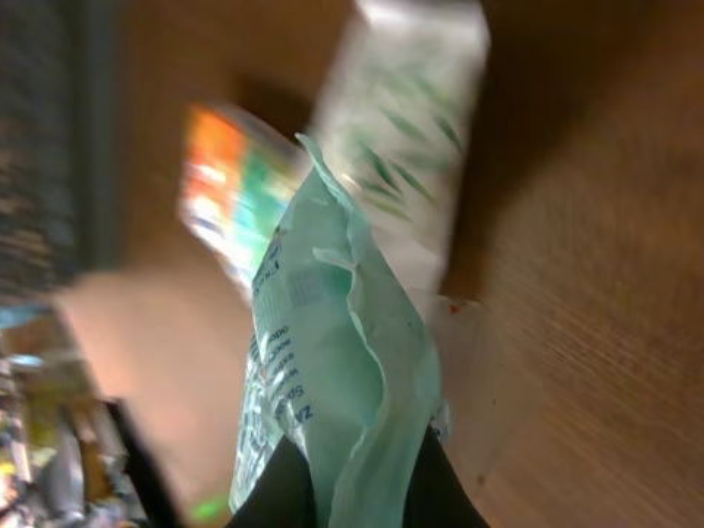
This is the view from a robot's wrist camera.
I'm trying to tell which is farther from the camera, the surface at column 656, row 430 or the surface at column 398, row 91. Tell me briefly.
The surface at column 398, row 91 is farther.
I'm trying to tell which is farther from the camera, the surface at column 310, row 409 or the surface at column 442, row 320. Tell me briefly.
The surface at column 442, row 320 is farther.
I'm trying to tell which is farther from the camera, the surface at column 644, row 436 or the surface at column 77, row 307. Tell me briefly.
The surface at column 77, row 307 is farther.
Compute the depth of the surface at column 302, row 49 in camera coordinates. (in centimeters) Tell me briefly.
The surface at column 302, row 49 sits about 21 centimetres away.
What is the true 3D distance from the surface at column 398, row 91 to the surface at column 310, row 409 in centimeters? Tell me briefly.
About 11 centimetres.
